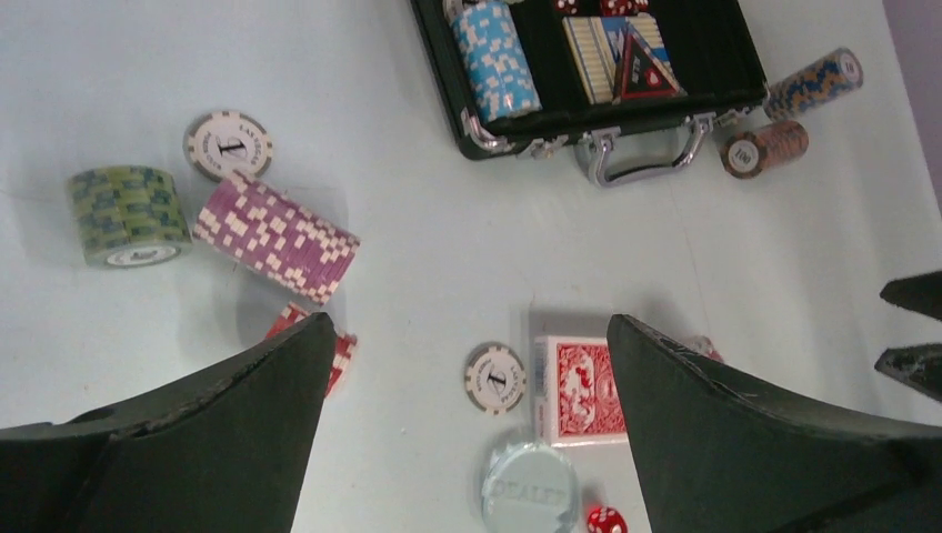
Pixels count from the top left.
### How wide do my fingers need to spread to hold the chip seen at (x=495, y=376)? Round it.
About 4 cm.

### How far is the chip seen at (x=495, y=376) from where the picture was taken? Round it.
About 29 cm.

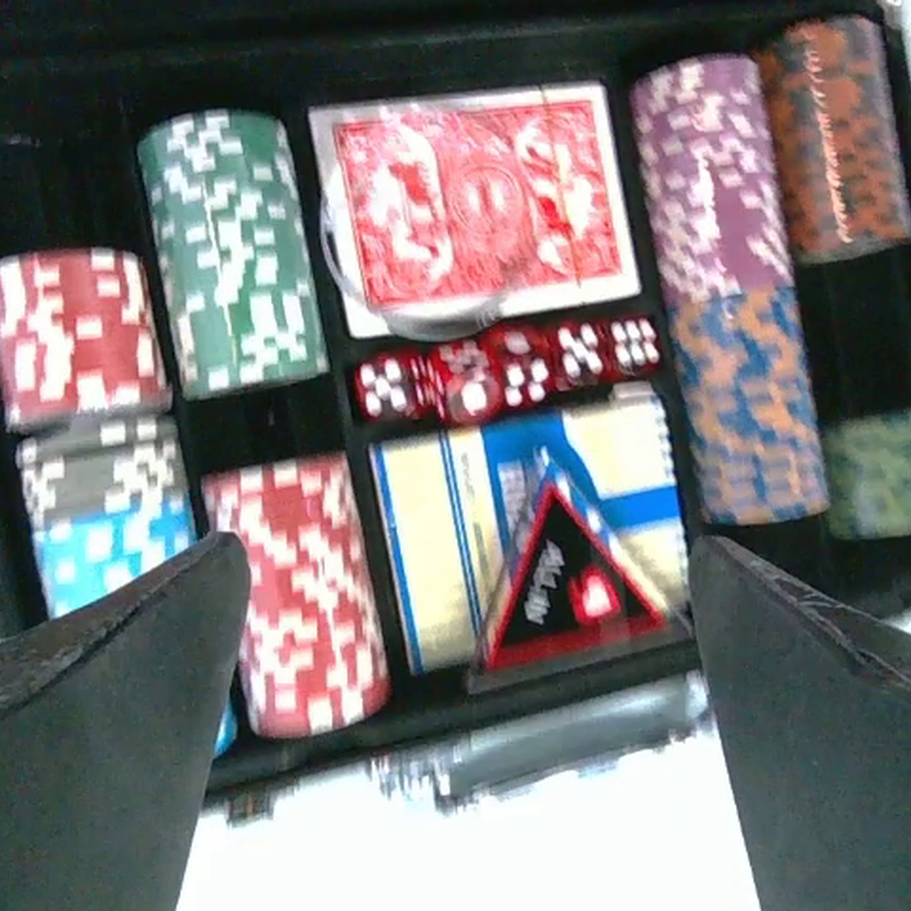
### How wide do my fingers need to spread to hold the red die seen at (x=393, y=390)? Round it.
About 2 cm.

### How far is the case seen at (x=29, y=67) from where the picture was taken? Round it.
About 20 cm.

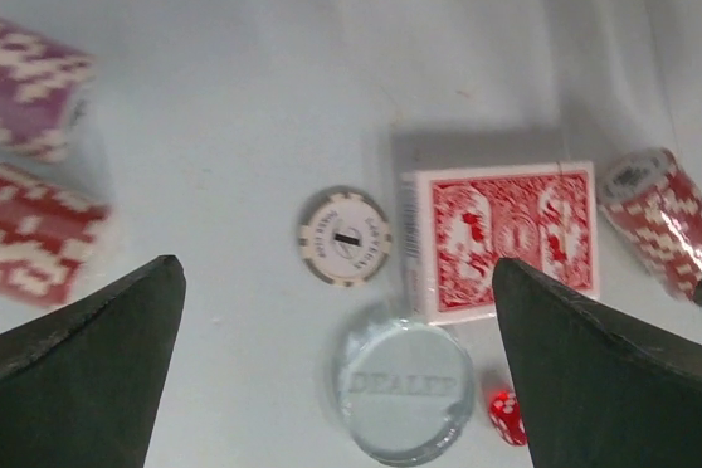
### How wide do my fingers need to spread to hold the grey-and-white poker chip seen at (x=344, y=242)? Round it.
About 4 cm.

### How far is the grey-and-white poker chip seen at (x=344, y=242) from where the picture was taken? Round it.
About 23 cm.

